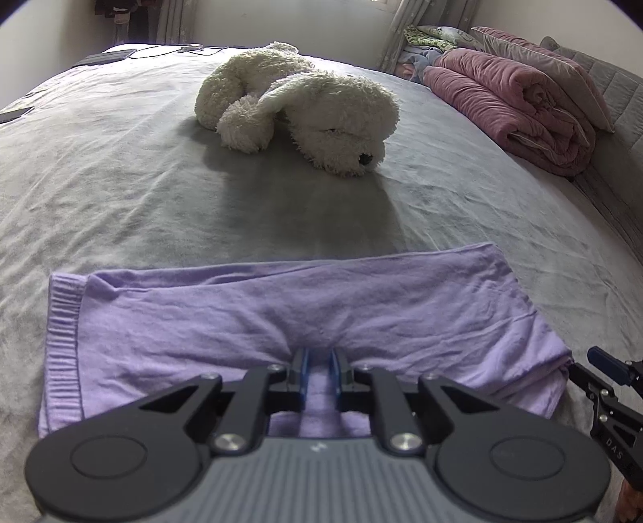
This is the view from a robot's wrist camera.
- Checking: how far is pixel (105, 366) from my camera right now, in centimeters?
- 11.4 cm
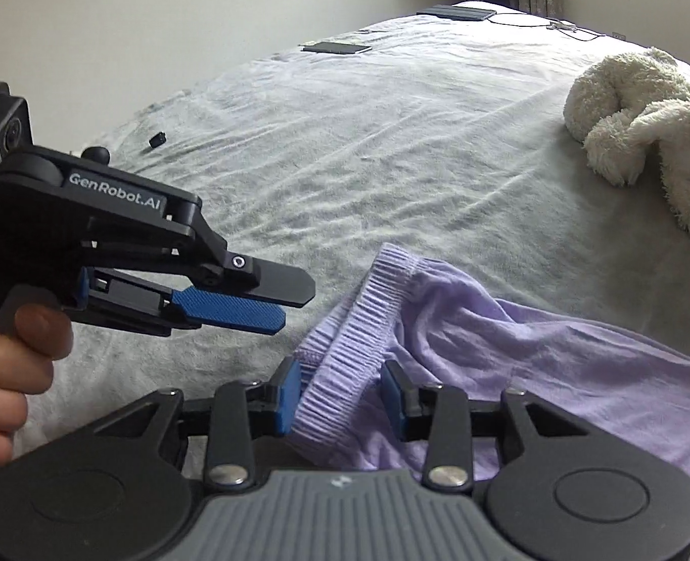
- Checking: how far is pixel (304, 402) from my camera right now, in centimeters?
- 14.1 cm
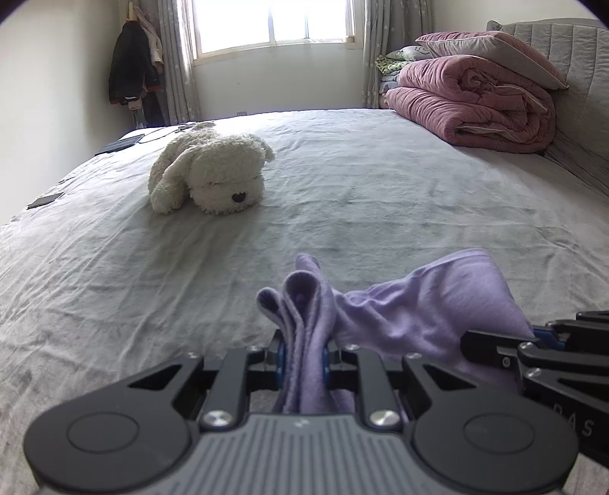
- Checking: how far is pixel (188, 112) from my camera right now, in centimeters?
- 199.7 cm
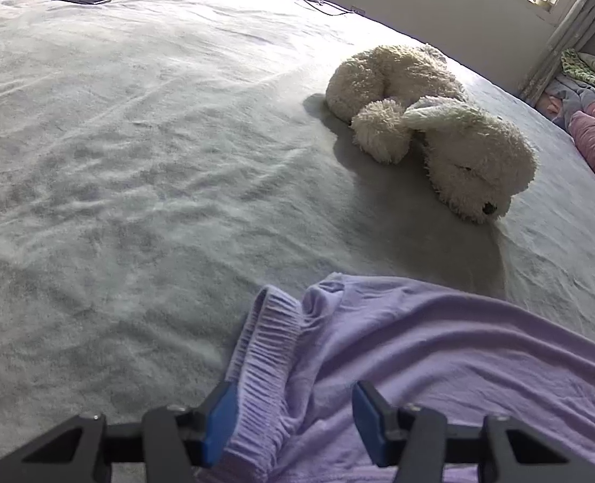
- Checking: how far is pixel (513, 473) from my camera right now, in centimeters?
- 6.0 cm
